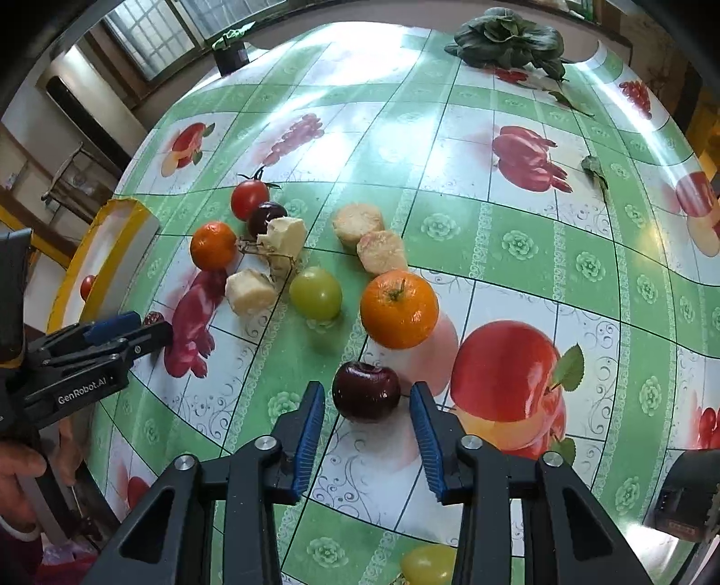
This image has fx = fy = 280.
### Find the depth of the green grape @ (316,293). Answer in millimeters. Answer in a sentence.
The estimated depth of the green grape @ (316,293) from the camera is 136 millimeters.

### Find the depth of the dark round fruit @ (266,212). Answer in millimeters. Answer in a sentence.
The estimated depth of the dark round fruit @ (266,212) from the camera is 164 millimeters.

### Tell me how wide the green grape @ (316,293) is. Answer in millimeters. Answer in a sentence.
A grasp on the green grape @ (316,293) requires a jaw opening of about 28 millimeters.

